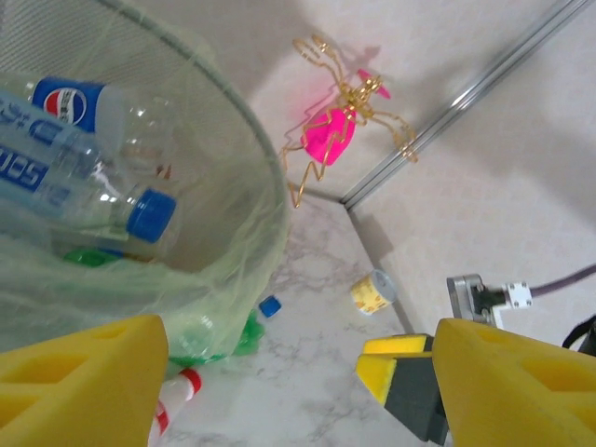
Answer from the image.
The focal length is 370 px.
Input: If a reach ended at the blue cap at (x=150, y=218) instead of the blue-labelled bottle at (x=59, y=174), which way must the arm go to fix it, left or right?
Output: left
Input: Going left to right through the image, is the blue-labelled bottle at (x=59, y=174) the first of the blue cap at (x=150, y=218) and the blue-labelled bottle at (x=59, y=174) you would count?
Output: yes
